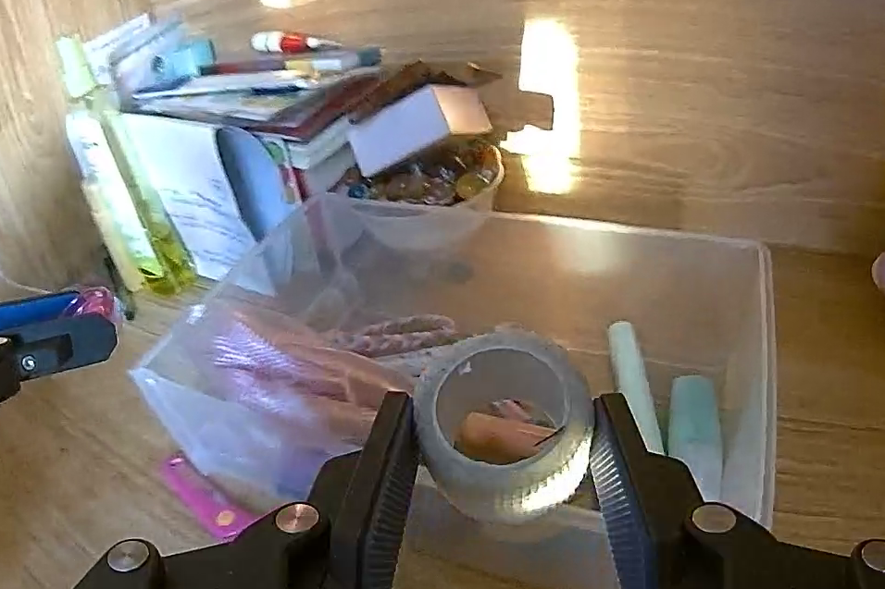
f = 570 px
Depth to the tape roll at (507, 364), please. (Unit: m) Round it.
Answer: 0.12 m.
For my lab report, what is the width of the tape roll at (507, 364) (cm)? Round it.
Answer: 3 cm.
